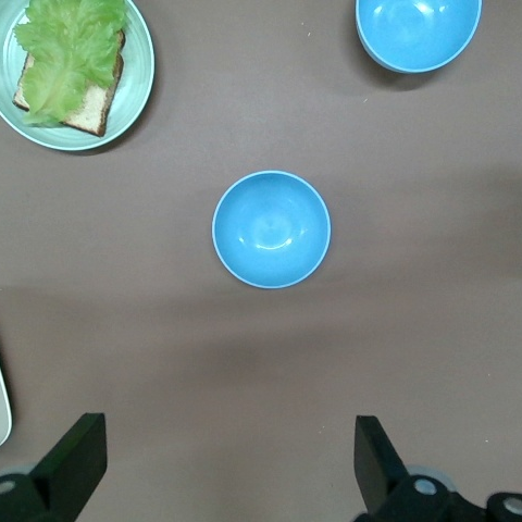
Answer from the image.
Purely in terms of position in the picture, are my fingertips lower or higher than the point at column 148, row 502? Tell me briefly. The fingertips are higher in the picture.
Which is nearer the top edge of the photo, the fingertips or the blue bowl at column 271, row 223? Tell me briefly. The blue bowl at column 271, row 223 is closer to the top edge than the fingertips.
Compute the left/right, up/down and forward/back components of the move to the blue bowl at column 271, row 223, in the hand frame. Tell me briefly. 25 millimeters to the right, 83 millimeters up and 367 millimeters forward from the fingertips.
